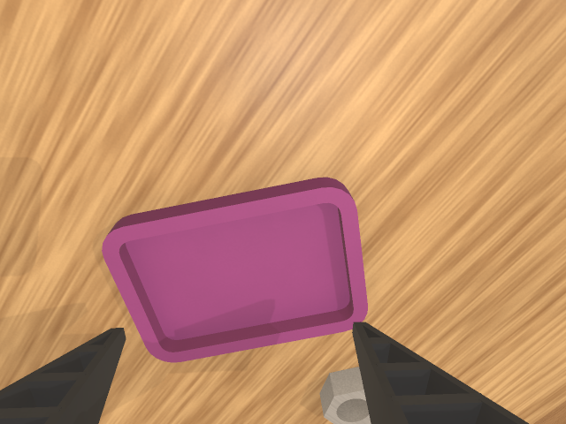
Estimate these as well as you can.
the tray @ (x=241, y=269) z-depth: 16 centimeters
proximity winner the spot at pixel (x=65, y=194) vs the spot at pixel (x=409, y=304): The spot at pixel (x=65, y=194)
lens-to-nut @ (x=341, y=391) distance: 18 centimeters
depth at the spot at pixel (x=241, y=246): 15 centimeters
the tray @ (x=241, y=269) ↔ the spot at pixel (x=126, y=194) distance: 5 centimeters
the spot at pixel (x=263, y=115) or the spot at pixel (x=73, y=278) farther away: The spot at pixel (x=73, y=278)
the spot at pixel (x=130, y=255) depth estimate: 15 centimeters
